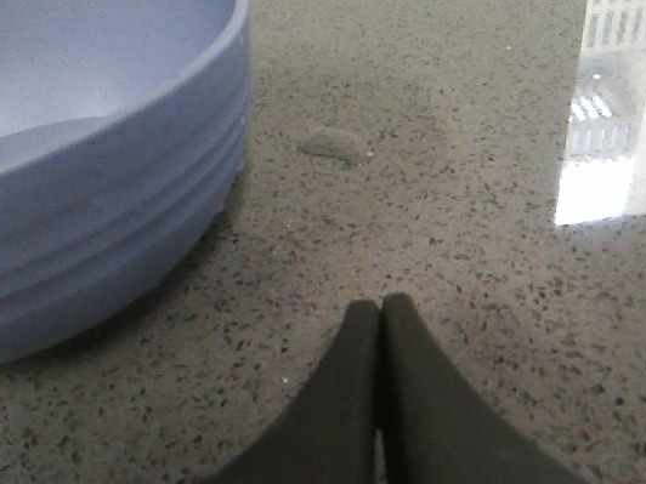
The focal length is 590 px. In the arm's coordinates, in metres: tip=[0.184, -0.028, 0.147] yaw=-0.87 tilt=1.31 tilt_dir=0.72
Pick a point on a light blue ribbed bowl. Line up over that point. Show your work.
Light blue ribbed bowl: at (101, 131)
Spot straight below the gripper: (399, 428)
Gap right in the image ≈ -0.044 m
Gap up in the image ≈ 0.014 m
Image right, in the arm's axes = (cos(yaw), sin(yaw)) = (cos(-0.87), sin(-0.87)) = (0.645, -0.764)
Image up, in the arm's axes = (-sin(yaw), cos(yaw)) = (0.764, 0.645)
Move = gap right · image right + gap up · image up = -0.044 · (0.645, -0.764) + 0.014 · (0.764, 0.645) = (-0.018, 0.043) m
New position = tip + move = (0.184, -0.028) + (-0.018, 0.043) = (0.166, 0.015) m
Length of the move = √((-0.018)² + 0.043²) = 0.047 m
Lined up already (within 0.02 m)? 0.047 ≥ 0.02, so no
